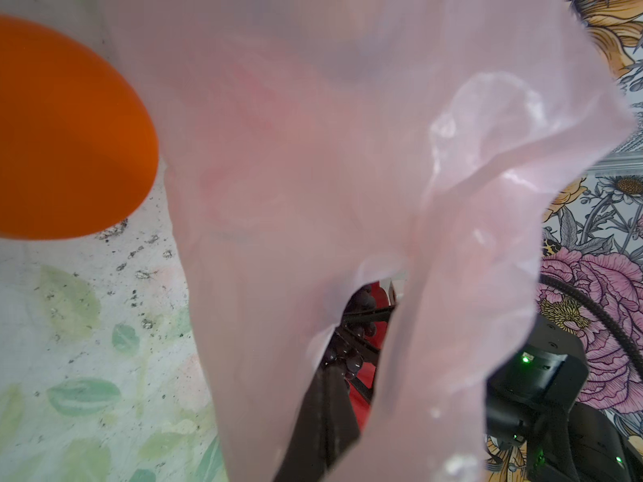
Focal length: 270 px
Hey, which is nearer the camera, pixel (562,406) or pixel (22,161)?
pixel (22,161)

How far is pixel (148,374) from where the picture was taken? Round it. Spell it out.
nineteen centimetres

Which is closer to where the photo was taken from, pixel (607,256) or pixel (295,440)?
pixel (295,440)

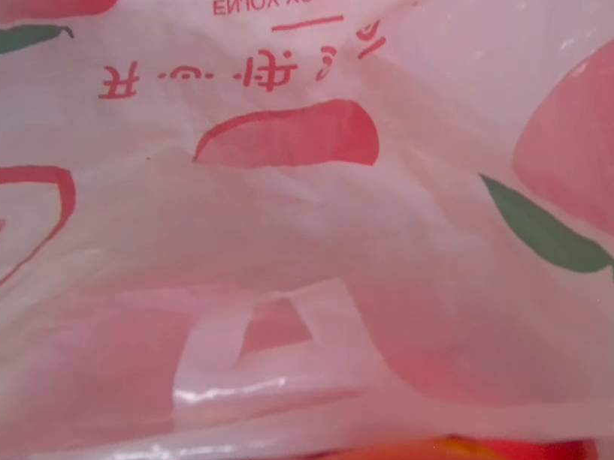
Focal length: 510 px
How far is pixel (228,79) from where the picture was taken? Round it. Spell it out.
nineteen centimetres

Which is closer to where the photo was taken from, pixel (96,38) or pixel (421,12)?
pixel (421,12)

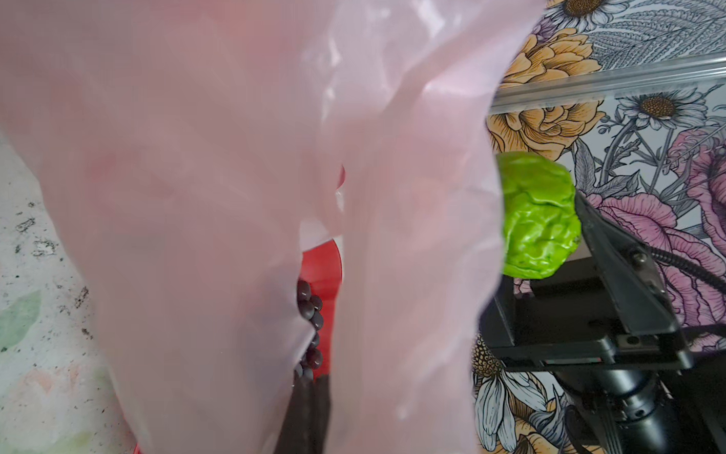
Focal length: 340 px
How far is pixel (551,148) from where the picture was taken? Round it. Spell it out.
eighty centimetres

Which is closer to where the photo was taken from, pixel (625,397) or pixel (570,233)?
pixel (570,233)

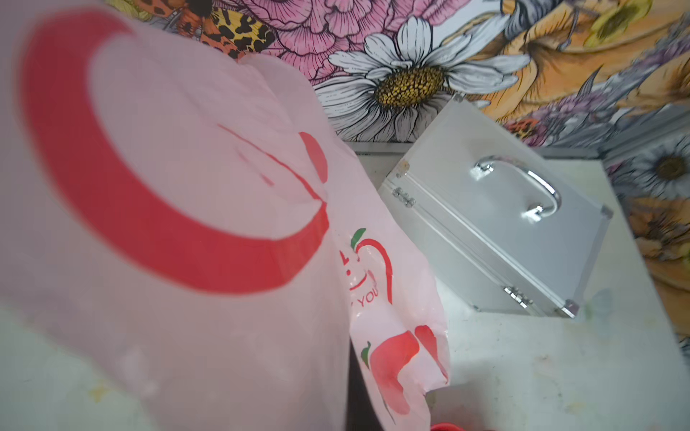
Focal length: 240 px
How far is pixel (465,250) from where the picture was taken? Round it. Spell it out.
thirty-one centimetres

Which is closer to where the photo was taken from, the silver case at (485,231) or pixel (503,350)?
the silver case at (485,231)

